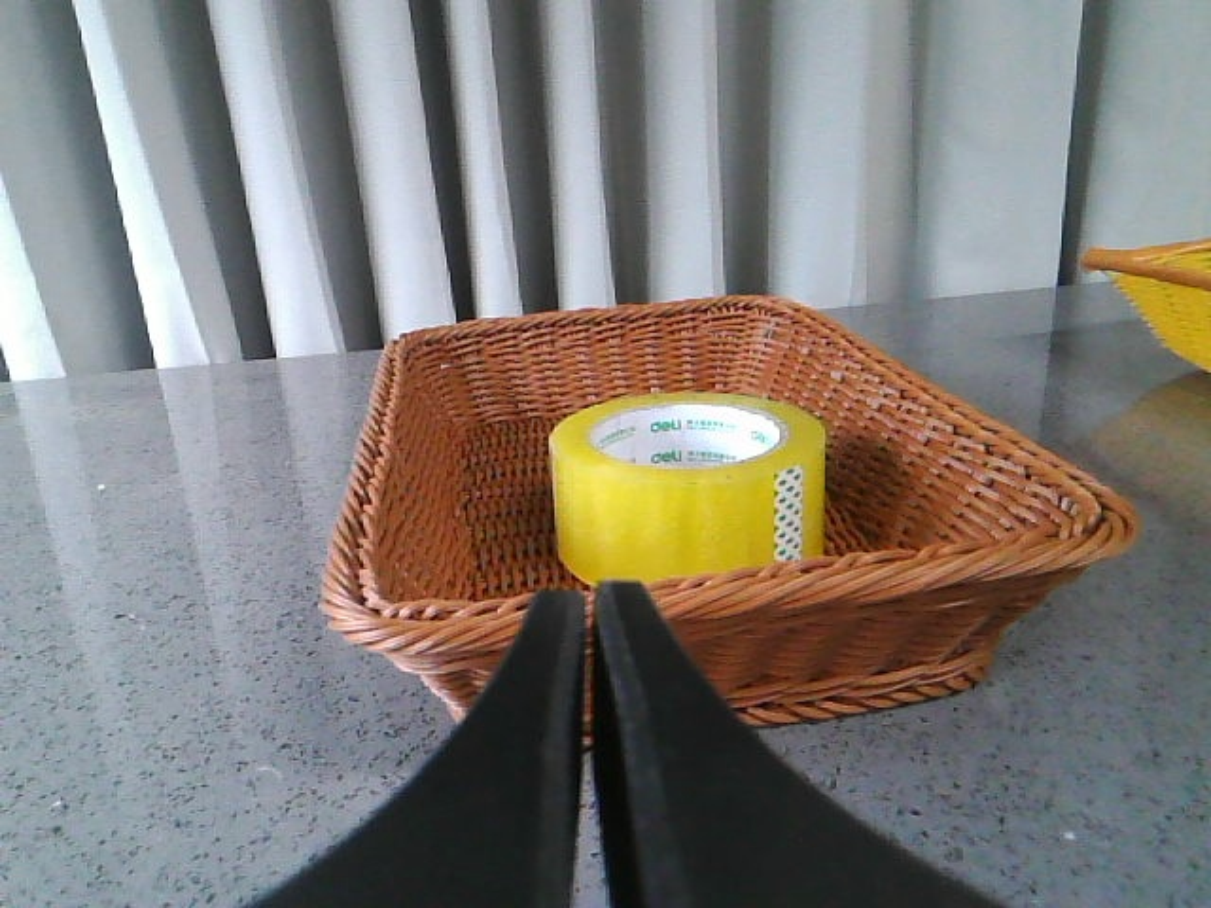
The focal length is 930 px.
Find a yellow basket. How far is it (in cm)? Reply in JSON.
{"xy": [1162, 279], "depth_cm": 55.5}
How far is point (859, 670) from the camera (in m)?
0.29
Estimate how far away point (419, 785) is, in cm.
7.1
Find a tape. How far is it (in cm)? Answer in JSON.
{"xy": [674, 483], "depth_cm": 32.3}
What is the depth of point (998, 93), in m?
0.73
